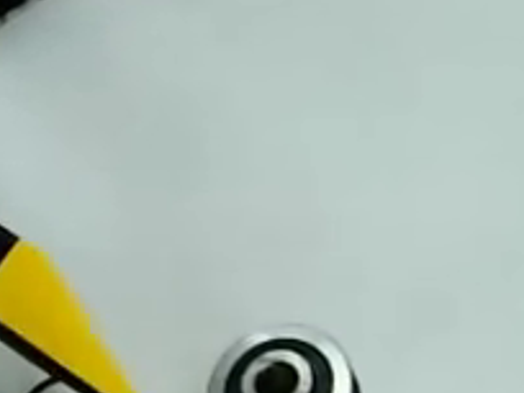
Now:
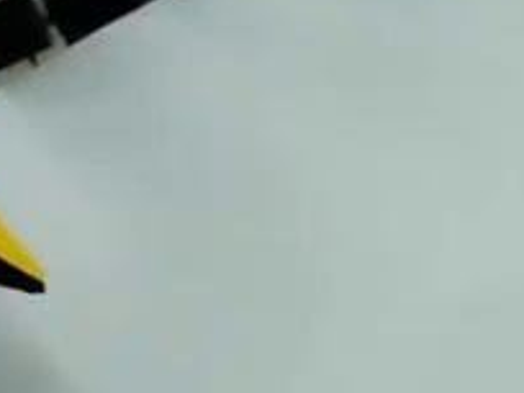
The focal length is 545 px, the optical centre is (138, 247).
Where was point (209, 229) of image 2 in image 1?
[138, 163]
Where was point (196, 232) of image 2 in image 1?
[127, 166]
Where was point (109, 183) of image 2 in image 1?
[58, 129]
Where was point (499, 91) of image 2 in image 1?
[414, 29]
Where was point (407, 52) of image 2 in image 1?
out of view
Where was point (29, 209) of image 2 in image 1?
out of view
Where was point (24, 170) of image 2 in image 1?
out of view
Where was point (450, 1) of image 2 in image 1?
out of view
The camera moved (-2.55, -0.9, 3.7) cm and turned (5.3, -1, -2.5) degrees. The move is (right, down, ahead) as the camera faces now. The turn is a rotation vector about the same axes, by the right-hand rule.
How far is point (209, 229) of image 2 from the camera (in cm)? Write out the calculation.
Same point in image 1: (138, 163)
Lens distortion: small
Corrected for the turn = (138, 163) rotated by (-5.3, 1, 2.5) degrees = (150, 214)
Disparity in x = 150 - 209 = -59 px
Pixels from centre = 150 - 138 = 12 px
Depth = (focal length * move right - pixels from centre * move ahead) / disparity = (545 * (-2.55) - 12 * 3.7) / (-59) = (-1389.75 - 44.4) / (-59) = -1434.15 / (-59) = 24.3 cm
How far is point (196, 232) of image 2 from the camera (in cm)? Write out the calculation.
Same point in image 1: (127, 166)
Lens distortion: small
Corrected for the turn = (127, 166) rotated by (-5.3, 1, 2.5) degrees = (139, 217)
Disparity in x = 139 - 196 = -57 px
Pixels from centre = 139 - 138 = 1 px
Depth = (focal length * move right - pixels from centre * move ahead) / disparity = (545 * (-2.55) - 1 * 3.7) / (-57) = (-1389.75 - 3.7) / (-57) = -1393.45 / (-57) = 24.4 cm
